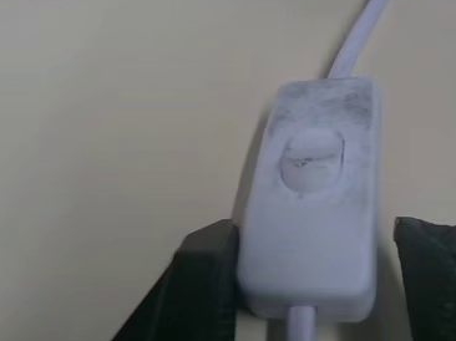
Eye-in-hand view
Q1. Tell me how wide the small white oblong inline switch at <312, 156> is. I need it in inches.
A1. 0.5

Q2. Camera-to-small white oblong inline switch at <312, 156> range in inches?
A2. 4.0

